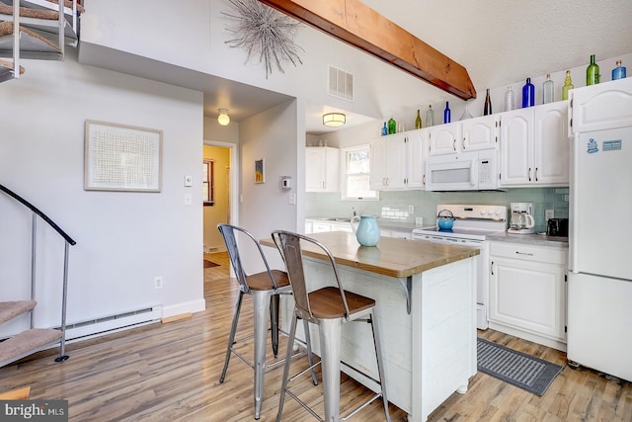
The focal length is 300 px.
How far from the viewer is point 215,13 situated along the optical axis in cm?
283

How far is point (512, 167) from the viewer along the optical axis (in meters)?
3.01

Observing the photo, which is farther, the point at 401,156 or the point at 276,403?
the point at 401,156

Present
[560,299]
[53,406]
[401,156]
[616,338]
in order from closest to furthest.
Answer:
1. [53,406]
2. [616,338]
3. [560,299]
4. [401,156]

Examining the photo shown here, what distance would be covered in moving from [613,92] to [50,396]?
13.8ft

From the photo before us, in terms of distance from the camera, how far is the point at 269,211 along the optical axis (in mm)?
3965

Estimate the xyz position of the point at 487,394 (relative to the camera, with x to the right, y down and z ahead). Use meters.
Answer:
(1.08, 1.16, 1.90)

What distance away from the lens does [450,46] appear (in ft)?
10.9

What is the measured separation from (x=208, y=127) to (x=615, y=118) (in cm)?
426

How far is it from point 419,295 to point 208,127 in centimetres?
380

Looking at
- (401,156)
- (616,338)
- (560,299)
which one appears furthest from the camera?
(401,156)

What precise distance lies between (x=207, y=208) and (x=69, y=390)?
208 inches

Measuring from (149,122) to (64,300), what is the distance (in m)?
1.74

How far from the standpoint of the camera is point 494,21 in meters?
2.95

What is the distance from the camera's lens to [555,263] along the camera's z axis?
2.46 metres

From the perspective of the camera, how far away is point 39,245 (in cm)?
249

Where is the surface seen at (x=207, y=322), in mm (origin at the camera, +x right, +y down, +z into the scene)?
(-1090, 1125, 3039)

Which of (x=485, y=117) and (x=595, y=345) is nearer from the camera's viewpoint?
(x=595, y=345)

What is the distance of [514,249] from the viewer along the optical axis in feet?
8.81

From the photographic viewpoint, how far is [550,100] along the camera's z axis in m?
2.94

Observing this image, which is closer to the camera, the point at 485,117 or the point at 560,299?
the point at 560,299

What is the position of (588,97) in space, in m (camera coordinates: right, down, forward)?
(1.99, -0.83, 2.20)

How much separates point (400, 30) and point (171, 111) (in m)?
2.38
